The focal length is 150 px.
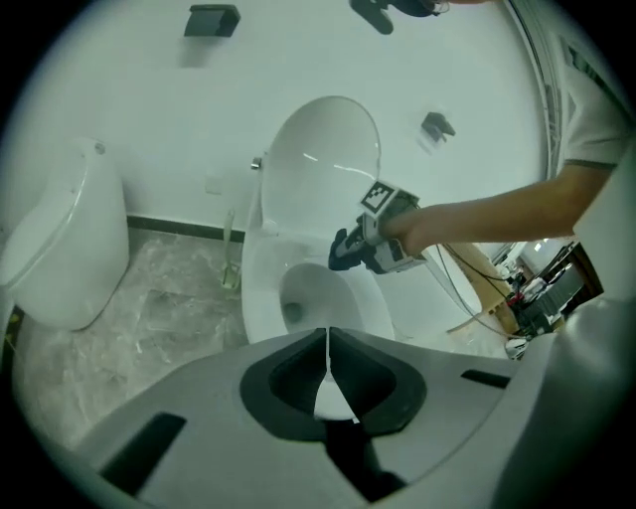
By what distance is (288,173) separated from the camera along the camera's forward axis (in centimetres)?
36.9

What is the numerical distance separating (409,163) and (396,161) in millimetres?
104

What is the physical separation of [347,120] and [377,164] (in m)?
0.162

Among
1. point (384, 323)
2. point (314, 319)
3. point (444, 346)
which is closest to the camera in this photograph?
point (384, 323)

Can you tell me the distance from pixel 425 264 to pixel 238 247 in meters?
1.078

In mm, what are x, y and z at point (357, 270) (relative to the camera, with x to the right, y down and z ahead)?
(105, 51, 456)

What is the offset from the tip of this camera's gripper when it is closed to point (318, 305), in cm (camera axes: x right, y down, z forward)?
(-2.5, 13.3, 41.9)

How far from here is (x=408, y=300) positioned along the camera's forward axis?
0.793 m

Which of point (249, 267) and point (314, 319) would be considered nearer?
point (249, 267)

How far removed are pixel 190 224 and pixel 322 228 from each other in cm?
79.3

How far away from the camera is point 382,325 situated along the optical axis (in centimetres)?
35.7

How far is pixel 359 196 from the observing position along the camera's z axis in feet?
1.536

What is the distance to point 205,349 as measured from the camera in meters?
0.437

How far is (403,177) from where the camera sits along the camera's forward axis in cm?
80.3

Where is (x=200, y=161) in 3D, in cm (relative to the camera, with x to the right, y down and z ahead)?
(-56.3, -42.6, 51.0)

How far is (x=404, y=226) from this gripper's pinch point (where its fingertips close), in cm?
19.3

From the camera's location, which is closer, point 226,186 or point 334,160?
point 334,160

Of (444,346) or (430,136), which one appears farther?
(444,346)

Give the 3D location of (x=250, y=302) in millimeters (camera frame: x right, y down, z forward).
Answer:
(-144, 96, 276)

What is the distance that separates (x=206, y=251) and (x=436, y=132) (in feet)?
4.765

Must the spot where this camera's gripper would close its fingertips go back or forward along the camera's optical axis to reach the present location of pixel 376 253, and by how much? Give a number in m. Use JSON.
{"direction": "forward", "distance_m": 0.154}

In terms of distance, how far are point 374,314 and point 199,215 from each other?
0.959m

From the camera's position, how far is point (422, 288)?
2.359 feet

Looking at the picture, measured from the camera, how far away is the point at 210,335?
481 mm

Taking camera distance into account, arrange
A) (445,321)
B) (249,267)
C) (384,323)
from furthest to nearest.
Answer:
1. (445,321)
2. (384,323)
3. (249,267)

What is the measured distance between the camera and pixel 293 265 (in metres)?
0.401

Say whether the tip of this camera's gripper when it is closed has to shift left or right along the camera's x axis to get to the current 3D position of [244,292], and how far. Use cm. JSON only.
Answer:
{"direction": "left", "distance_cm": 17.1}
